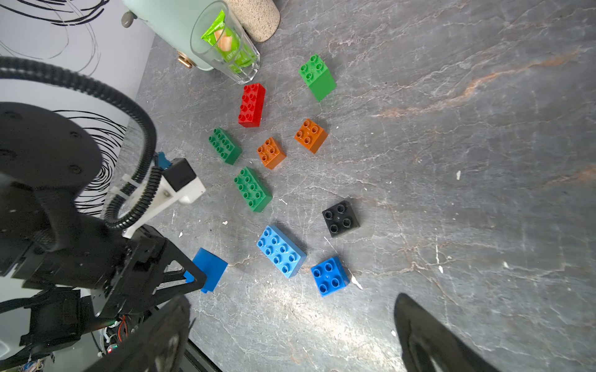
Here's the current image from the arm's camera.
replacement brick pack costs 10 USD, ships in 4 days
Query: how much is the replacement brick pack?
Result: 10 USD
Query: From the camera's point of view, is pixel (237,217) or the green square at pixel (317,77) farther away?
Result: pixel (237,217)
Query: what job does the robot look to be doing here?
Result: It seems to be picking up or sorting toy building bricks on the table.
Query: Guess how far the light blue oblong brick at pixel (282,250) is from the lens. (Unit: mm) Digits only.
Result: 270
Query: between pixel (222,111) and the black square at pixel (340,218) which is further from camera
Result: pixel (222,111)
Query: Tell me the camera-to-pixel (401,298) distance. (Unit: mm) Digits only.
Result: 91
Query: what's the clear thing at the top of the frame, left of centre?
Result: It's a clear drinking glass with a bright green item inside.
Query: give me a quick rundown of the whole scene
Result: Toy building bricks in several colours are spread over a grey, veined surface. A dark robot arm or gripper comes in from the left, and a glass sits near the top. The right side of the surface is mostly clear.
